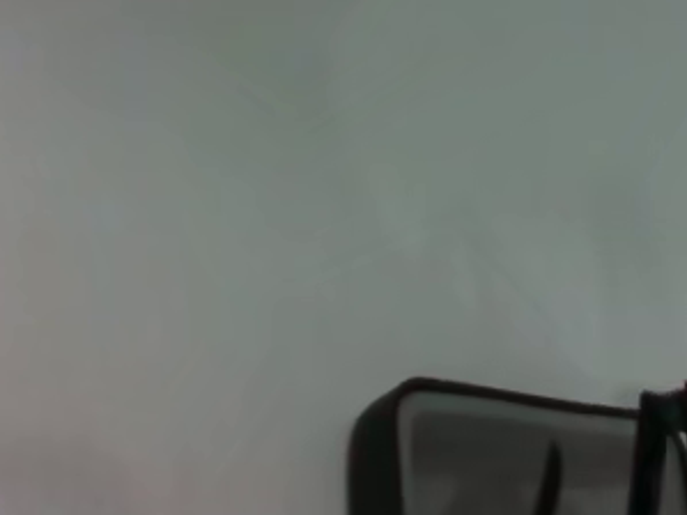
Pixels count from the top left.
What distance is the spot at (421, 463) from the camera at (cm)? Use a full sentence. The distance between the lens and the spot at (421, 463) is 22.1 centimeters.
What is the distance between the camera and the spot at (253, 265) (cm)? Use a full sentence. In camera coordinates, the spot at (253, 265) has a depth of 22.2 centimeters.
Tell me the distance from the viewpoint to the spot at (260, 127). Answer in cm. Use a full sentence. Looking through the camera, the spot at (260, 127) is about 23.4 centimeters away.
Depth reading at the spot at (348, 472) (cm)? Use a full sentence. In this image, the depth of the spot at (348, 472) is roughly 21.7 centimeters.
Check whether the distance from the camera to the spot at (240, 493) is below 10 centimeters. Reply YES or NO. NO
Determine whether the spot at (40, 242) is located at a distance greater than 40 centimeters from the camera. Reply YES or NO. NO
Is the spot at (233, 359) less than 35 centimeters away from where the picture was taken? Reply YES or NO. YES
